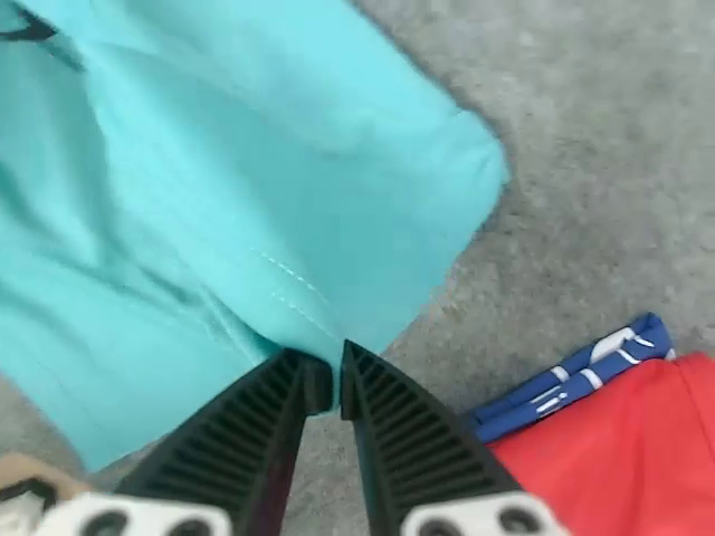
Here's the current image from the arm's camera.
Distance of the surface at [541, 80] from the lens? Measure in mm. 254 mm from the camera.
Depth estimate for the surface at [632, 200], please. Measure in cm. It's about 28 cm away.
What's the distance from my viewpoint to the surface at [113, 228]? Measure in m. The camera is 0.22 m from the surface at [113, 228].
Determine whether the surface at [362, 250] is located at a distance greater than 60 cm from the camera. no
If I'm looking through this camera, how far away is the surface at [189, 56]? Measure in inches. Roughly 9 in from the viewpoint.
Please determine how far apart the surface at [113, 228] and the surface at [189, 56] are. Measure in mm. I'd say 82 mm.
